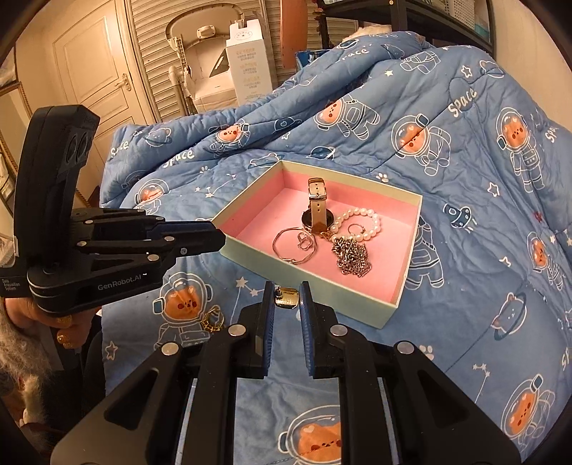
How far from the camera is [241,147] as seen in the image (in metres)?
0.419

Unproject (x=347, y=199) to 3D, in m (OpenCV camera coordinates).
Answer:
(0.082, -0.042, 0.283)

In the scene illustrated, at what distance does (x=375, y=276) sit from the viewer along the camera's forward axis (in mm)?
212

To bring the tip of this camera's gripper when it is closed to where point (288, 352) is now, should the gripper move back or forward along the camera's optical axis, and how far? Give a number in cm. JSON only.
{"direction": "forward", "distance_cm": 4.0}

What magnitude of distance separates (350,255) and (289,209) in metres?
0.111

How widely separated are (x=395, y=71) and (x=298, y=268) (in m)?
0.327

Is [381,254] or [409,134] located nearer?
[381,254]

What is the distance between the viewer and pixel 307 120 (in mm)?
369

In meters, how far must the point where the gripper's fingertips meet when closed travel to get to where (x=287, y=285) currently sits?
0.080

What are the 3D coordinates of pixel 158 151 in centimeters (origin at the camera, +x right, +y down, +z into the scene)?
(-25.7, -15.9, 37.0)

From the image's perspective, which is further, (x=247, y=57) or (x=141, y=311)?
(x=247, y=57)

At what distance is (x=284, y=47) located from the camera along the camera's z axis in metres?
0.586

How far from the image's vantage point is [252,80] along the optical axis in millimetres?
538

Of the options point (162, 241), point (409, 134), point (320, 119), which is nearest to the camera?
point (162, 241)

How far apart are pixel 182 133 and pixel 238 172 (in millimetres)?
157

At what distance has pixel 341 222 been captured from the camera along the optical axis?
0.867ft

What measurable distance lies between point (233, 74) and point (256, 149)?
1.086ft

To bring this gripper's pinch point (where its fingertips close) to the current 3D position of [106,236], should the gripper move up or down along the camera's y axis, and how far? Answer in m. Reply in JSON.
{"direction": "up", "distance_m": 0.032}

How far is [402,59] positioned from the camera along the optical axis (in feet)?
1.006

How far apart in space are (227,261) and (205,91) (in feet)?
4.060

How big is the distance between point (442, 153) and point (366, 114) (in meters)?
0.136

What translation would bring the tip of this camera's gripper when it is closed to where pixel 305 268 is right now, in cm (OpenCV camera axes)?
(2.0, 0.3, 10.1)

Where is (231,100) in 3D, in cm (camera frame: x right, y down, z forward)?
(-30.6, -74.6, 107.4)

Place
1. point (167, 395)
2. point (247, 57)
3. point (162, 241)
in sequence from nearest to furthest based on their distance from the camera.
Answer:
1. point (167, 395)
2. point (162, 241)
3. point (247, 57)

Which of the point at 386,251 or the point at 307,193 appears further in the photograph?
the point at 307,193

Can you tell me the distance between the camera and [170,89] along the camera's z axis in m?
1.081

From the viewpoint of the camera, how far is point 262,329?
8.1 cm
